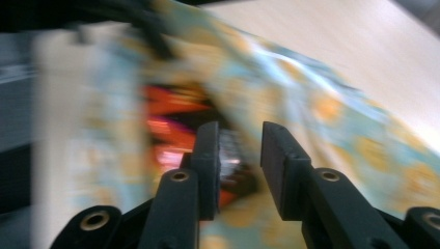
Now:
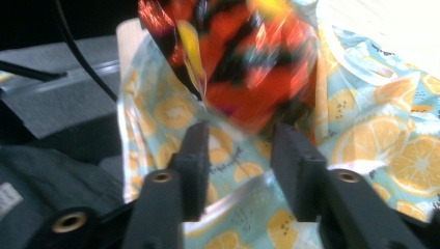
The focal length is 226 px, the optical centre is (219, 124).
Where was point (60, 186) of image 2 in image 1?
out of view
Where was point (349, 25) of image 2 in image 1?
[315, 55]
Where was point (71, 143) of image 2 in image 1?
out of view
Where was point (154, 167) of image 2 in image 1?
hidden
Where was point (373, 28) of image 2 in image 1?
[336, 60]
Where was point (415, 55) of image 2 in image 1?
[376, 94]
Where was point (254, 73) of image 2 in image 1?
hidden
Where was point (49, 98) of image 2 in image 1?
out of view
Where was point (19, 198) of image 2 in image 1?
out of view
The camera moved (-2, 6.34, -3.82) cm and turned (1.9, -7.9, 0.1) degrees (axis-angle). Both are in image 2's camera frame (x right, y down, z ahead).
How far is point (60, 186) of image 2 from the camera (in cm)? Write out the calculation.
In image 1: out of view, so can't triangulate
Depth by eye ≈ 29.3 cm
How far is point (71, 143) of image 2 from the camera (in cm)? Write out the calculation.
In image 1: out of view, so can't triangulate
Depth by eye ≈ 42.5 cm
